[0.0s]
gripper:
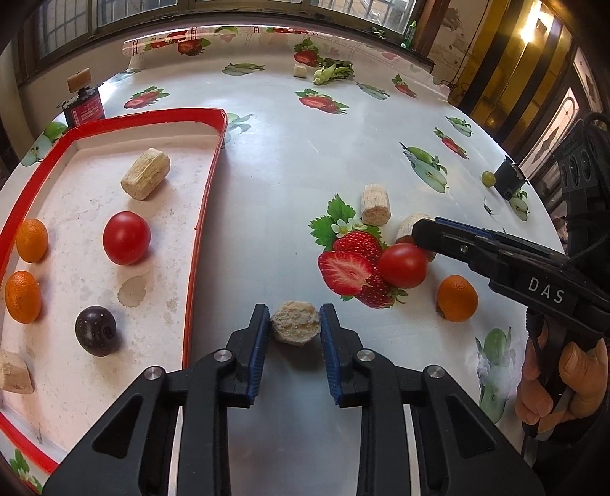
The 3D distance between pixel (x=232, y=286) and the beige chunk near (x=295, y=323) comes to 2 inches.
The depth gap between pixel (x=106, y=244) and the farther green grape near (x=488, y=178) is 7 inches.
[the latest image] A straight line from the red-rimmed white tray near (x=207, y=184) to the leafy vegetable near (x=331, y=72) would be 15 inches long.
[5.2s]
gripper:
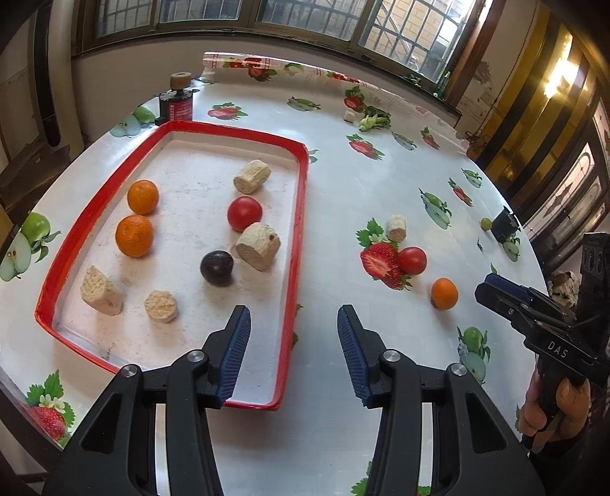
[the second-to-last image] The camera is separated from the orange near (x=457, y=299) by 5 inches.
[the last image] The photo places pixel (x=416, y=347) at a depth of 8 inches.
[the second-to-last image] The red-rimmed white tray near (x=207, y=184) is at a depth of 5 inches.
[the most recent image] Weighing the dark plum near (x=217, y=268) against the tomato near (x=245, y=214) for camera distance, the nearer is the dark plum.
